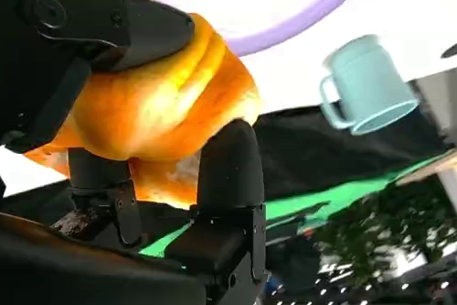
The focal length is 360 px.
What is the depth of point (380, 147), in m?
0.913
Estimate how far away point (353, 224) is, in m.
3.818
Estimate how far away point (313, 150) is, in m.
0.885
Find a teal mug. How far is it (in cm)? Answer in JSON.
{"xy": [375, 95], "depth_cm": 40.6}
